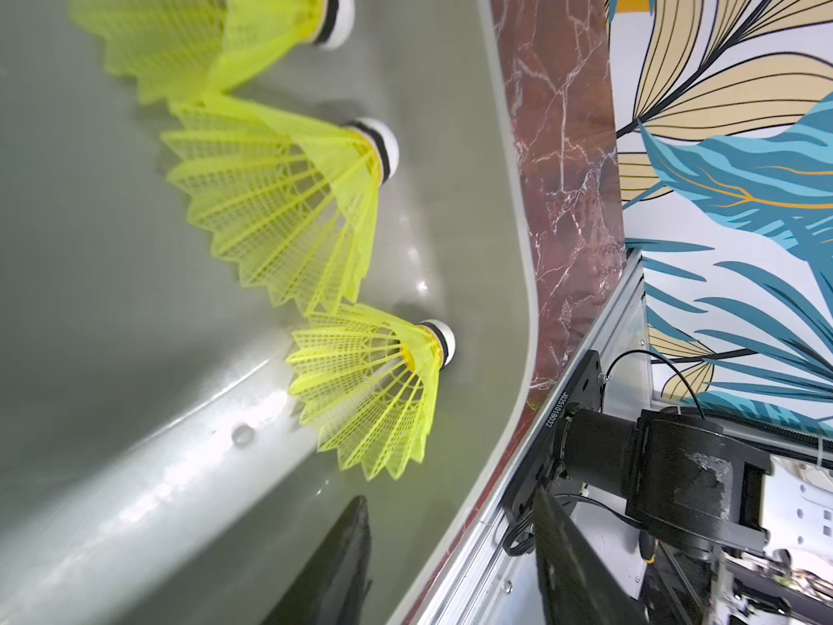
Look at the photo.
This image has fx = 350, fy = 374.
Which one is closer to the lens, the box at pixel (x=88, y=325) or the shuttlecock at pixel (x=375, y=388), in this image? The box.
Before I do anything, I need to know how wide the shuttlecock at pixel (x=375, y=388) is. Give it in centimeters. 6.1 centimetres.
